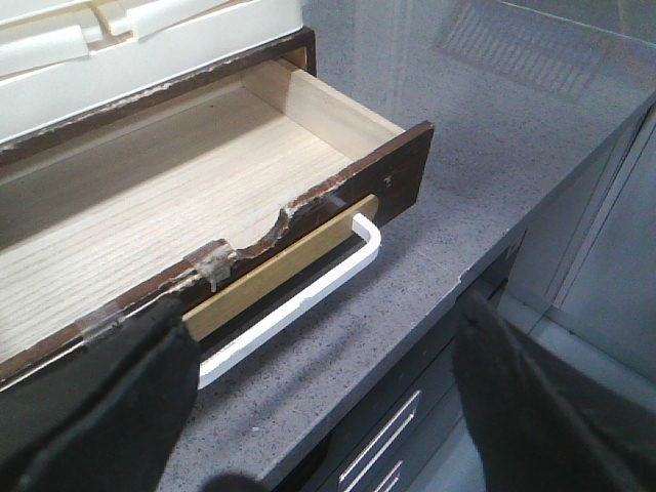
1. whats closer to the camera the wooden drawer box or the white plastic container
the white plastic container
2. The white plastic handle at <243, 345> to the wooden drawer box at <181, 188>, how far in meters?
around 0.184 m
